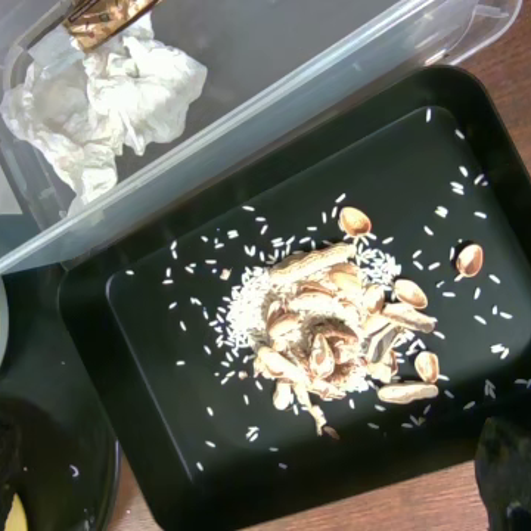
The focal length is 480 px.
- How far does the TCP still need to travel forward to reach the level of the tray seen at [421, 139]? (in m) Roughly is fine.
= 0.20
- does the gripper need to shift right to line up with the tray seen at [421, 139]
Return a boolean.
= True
